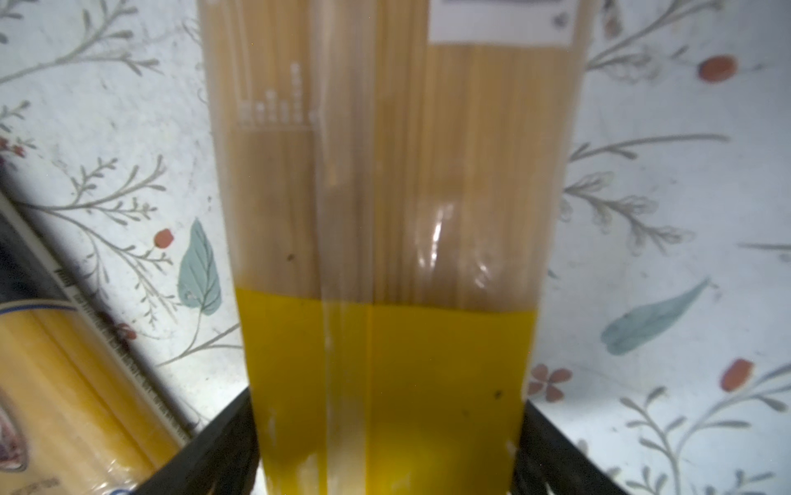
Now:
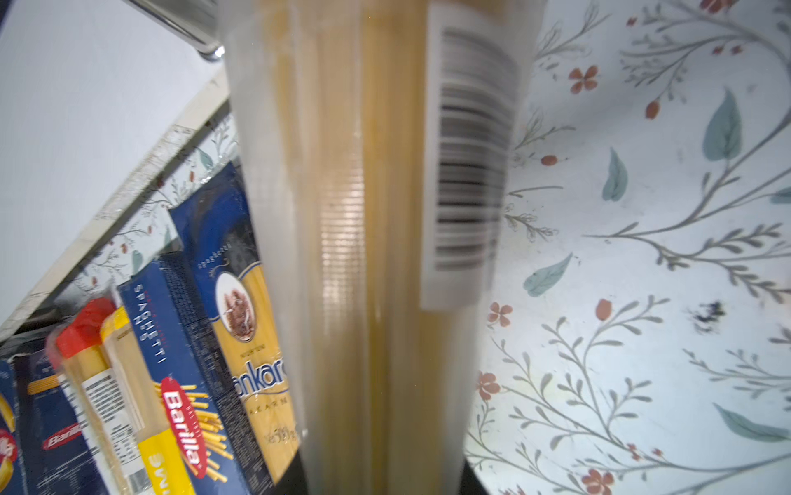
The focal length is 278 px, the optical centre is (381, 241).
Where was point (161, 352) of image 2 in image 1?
out of view
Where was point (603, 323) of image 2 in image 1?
[729, 396]
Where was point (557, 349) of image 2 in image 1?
[639, 434]
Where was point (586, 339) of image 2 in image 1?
[692, 419]
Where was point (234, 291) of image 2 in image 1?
out of view
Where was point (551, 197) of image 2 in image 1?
[697, 161]
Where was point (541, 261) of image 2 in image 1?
[645, 292]
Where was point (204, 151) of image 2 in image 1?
out of view
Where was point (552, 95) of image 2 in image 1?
out of view
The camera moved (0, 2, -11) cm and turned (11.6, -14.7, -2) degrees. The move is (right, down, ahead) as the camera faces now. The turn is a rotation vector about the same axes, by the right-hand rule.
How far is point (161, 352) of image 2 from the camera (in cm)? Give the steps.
Match in image 1: out of view, so can't triangulate
Depth by eye ≈ 24.0 cm
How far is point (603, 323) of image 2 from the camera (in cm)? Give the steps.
Match in image 1: (729, 396)
Lens distortion: small, but non-square pixels can throw off triangulation
Depth by eye ≈ 15.6 cm
